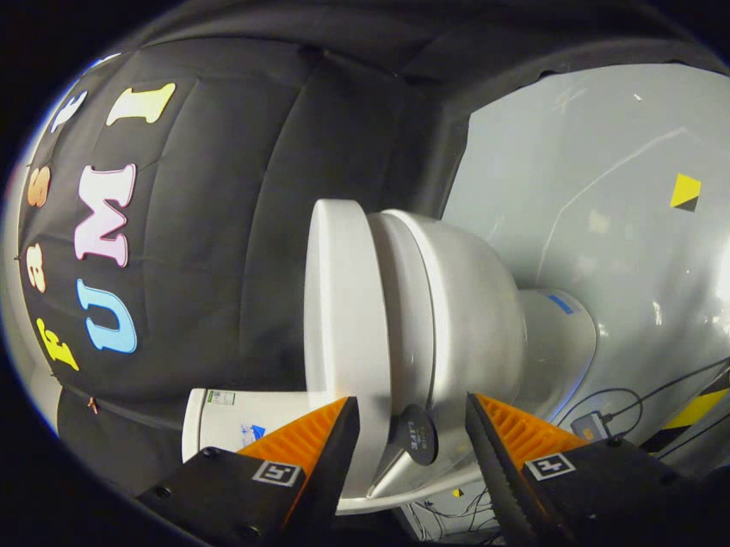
1. Not the pixel distance, the real one: how far is point (x=244, y=441) from point (x=281, y=219) (inches)?
25.8 in or so.
2. Given point (x=609, y=132) and point (x=258, y=177), return the one farther from the camera.
The more distant is point (x=258, y=177).
3. Is it more than 23 in from the camera to point (x=244, y=441)?
No
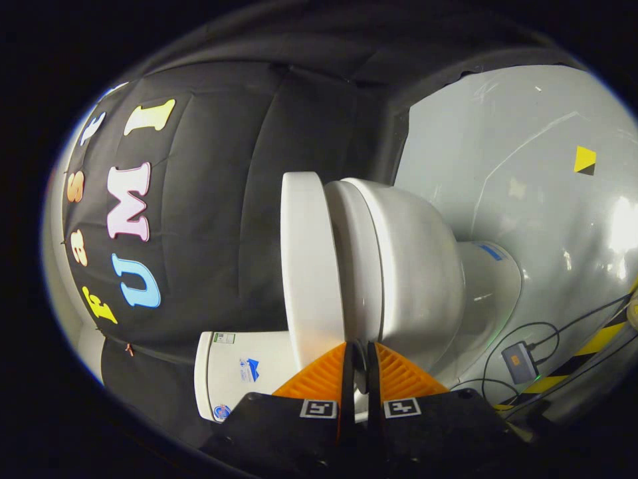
4. Not the pixel distance, the real one: how far is the white tank @ (x=230, y=376) from point (x=233, y=109) (inches)?
37.4 in or so.
5. Given the white tank @ (x=230, y=376) and point (x=479, y=152), return the one farther from the camera.
The more distant is the white tank @ (x=230, y=376).
6. Is it more than 10 in from the camera to point (x=409, y=118)?
Yes
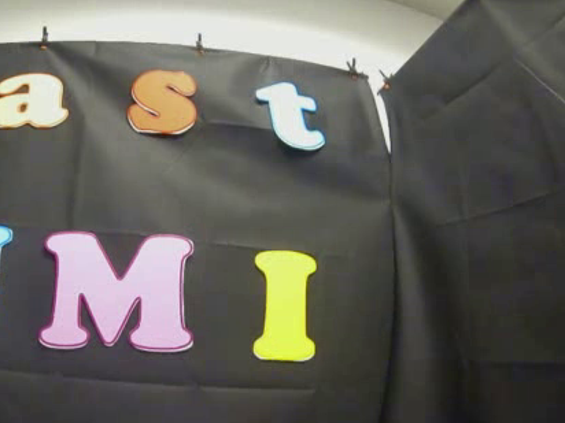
7. Not the pixel distance, the real one: how far is point (x=383, y=177) from point (x=225, y=147) (inches)?
20.9 in or so.
8. Given point (x=115, y=399) and point (x=228, y=186), return the one farther from the camera.
The more distant is point (x=228, y=186).
9. Is it more than 70 in from the camera to point (x=383, y=242)?
No
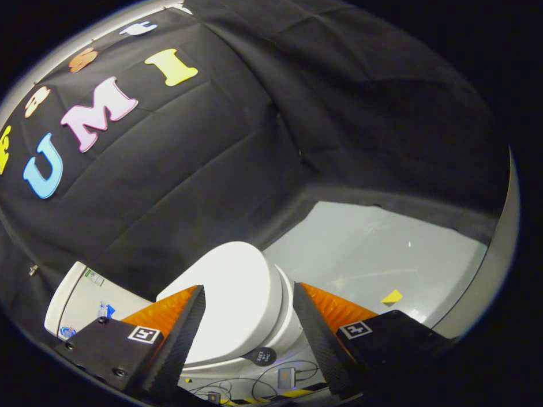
10. Not the pixel distance, the real one: how far is point (x=155, y=87) from point (x=320, y=210) (inches)?
40.4 in or so.
11. Given point (x=320, y=210) and point (x=355, y=142), return the one farther from the camera.
The more distant is point (x=320, y=210).
12. Is it more than 32 in from the camera to point (x=393, y=217)?
No
